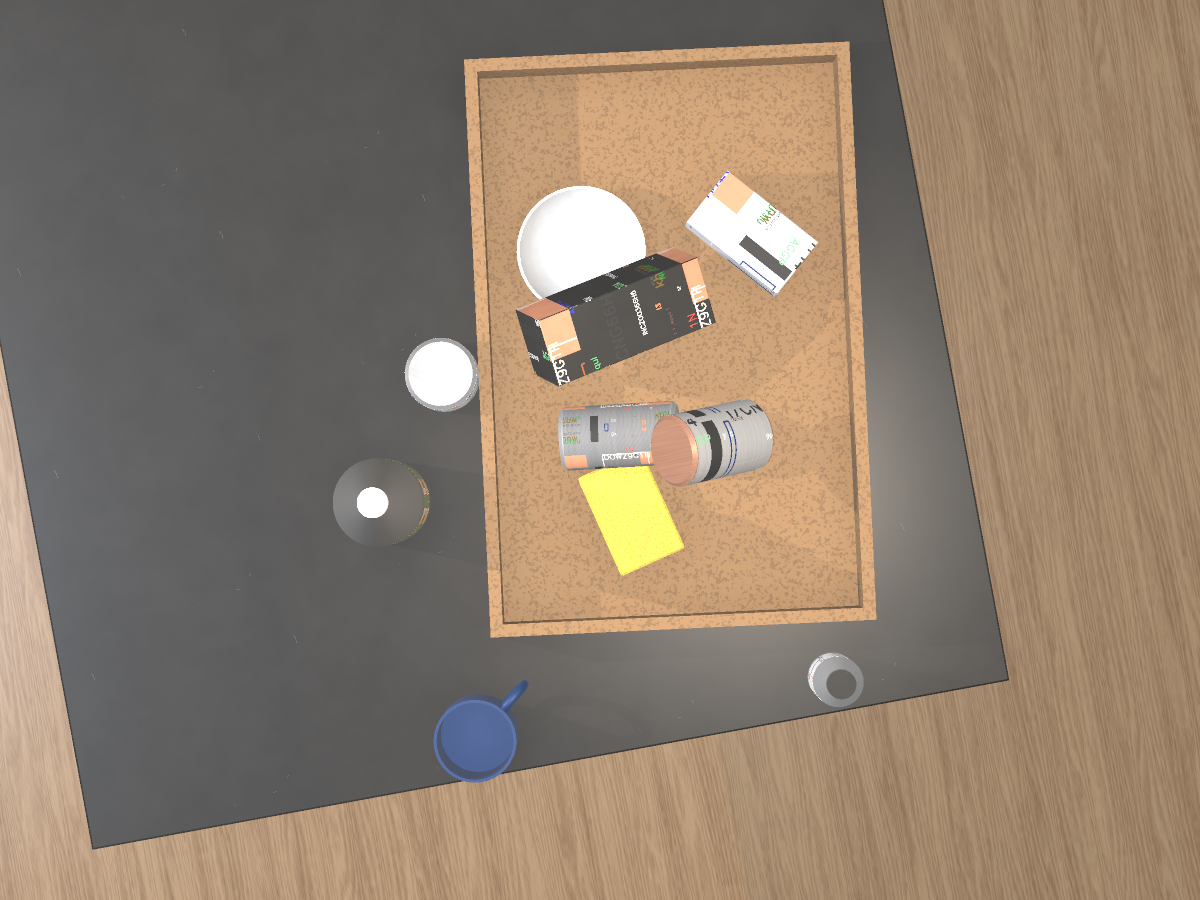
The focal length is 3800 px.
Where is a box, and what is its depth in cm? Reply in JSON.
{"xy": [751, 233], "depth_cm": 393.8}
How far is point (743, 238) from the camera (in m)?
3.938
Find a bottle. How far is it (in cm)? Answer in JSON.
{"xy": [835, 679], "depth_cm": 384.9}
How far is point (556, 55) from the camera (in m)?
3.940
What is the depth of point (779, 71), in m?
4.012
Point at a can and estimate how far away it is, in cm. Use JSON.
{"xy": [609, 434], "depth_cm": 391.9}
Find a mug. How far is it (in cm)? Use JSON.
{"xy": [478, 736], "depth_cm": 400.4}
